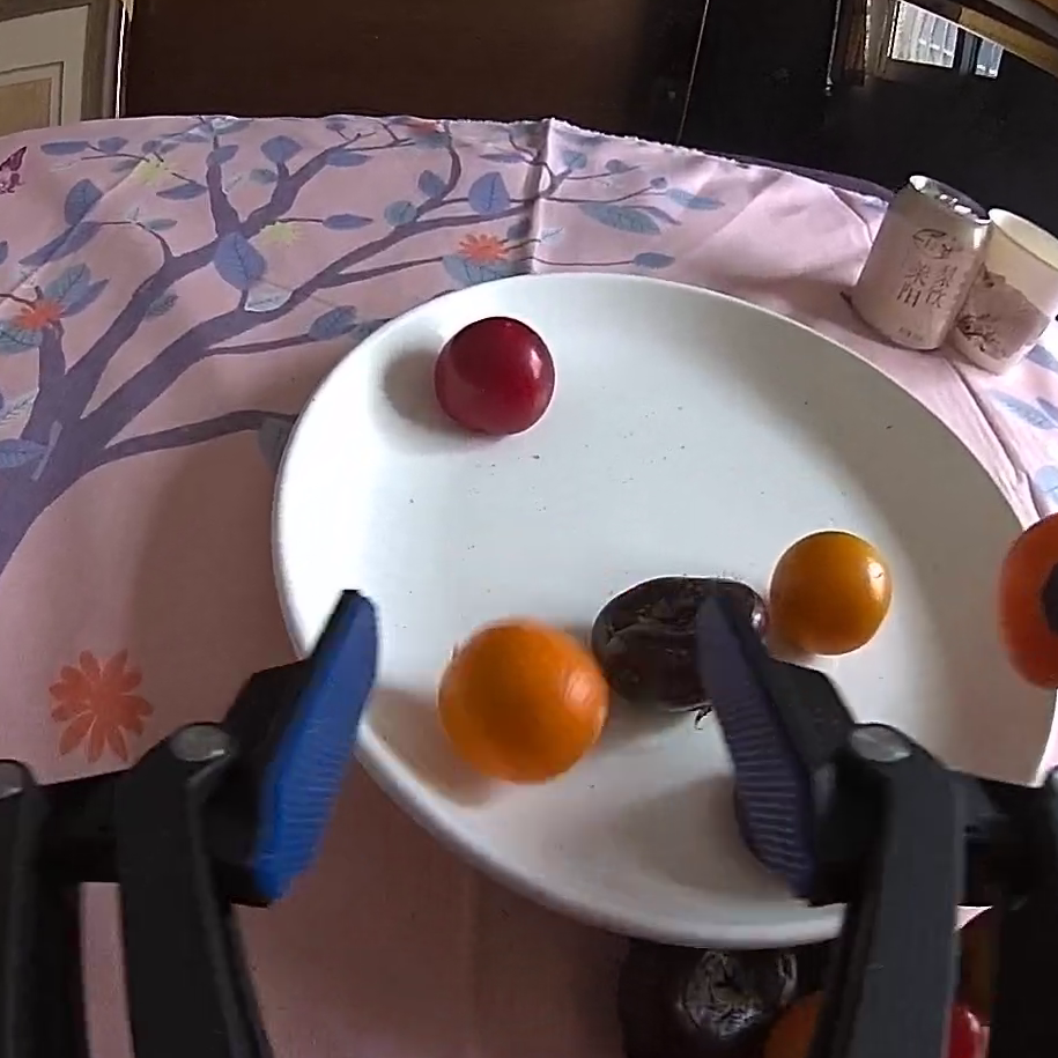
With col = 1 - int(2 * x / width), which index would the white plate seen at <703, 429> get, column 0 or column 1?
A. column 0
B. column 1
A. column 0
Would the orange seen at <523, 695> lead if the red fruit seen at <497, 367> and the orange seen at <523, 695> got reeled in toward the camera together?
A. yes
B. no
A. yes
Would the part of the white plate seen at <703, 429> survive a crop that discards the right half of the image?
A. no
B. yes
A. no
